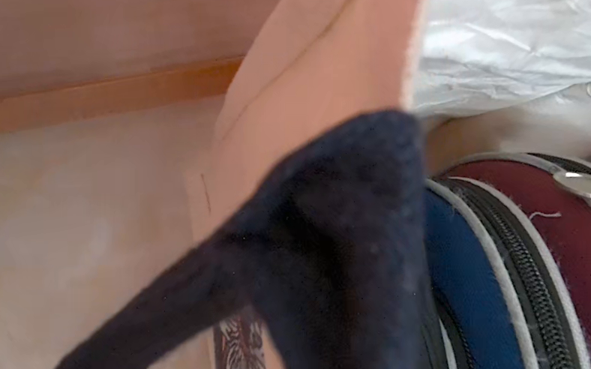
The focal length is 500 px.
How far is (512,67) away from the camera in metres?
0.144

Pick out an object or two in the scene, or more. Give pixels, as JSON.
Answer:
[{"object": "navy handle", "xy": [336, 281]}]

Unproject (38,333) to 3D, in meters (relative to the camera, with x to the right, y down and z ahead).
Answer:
(-0.143, 0.079, 0.303)

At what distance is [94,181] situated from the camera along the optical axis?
1.071 ft

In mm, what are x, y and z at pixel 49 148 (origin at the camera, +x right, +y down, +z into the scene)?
(-150, -21, 328)

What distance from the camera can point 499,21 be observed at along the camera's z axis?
0.122 m

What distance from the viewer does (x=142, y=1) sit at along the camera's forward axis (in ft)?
1.167

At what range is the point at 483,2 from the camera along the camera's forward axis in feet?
0.376

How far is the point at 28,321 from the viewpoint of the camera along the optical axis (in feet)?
0.998

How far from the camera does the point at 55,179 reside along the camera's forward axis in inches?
12.76

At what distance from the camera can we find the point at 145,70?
1.133ft

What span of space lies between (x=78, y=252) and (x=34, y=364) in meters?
0.061
